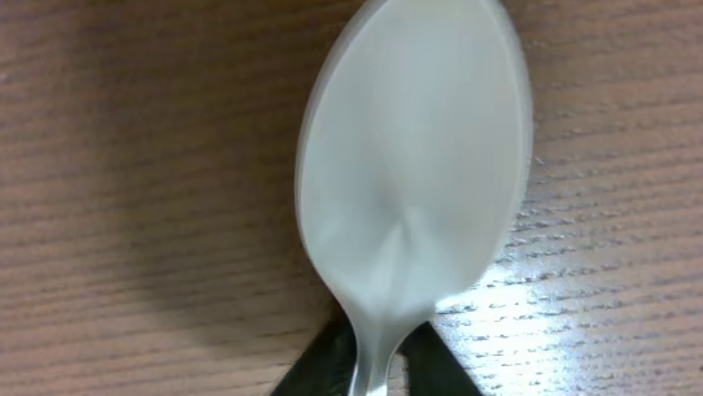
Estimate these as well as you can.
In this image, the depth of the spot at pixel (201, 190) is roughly 85mm.
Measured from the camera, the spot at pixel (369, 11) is 69mm away.
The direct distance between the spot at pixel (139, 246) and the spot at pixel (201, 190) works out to 19mm.
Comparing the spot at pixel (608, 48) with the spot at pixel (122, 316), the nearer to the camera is the spot at pixel (608, 48).
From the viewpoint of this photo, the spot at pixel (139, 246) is 91mm away.
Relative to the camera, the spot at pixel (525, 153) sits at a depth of 78mm.
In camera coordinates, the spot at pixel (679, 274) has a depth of 88mm.
